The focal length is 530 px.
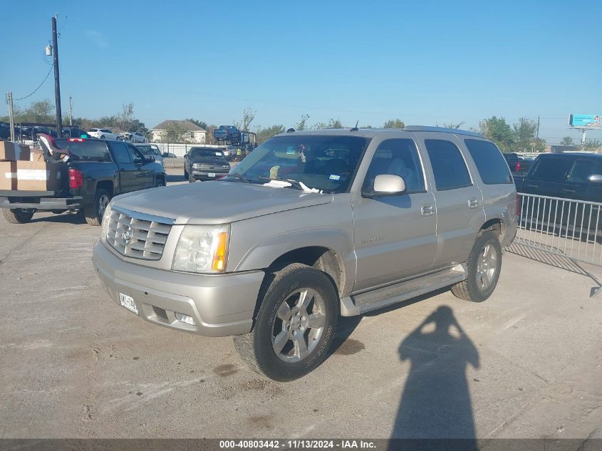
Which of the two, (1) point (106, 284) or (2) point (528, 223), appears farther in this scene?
(2) point (528, 223)

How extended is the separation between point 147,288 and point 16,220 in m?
8.68

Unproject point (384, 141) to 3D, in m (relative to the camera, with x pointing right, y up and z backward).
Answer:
(0.82, 0.83, -5.22)

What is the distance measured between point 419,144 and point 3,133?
34091 millimetres

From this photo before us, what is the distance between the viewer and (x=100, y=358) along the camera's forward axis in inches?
181

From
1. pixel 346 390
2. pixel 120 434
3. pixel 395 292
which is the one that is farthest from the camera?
pixel 395 292

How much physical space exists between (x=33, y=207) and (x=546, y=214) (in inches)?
405

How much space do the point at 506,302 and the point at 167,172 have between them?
27560mm

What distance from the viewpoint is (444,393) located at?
13.7ft

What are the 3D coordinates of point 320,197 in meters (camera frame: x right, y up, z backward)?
(0.16, 0.23, -4.48)

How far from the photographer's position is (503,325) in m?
5.85

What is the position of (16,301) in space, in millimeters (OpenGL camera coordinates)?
(-3217, -855, -6000)

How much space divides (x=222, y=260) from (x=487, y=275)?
4184mm

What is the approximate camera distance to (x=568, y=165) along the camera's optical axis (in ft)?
37.0

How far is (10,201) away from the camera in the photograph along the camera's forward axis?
10195 mm

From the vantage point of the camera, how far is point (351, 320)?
19.0ft

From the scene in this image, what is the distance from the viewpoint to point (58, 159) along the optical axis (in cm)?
1152

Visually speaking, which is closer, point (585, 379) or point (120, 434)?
point (120, 434)

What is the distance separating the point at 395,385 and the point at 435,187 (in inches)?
88.2

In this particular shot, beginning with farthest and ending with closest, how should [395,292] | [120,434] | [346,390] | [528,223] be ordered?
[528,223] > [395,292] > [346,390] > [120,434]

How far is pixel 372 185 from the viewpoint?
4.85 m

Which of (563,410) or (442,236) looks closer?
(563,410)

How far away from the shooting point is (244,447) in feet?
11.2
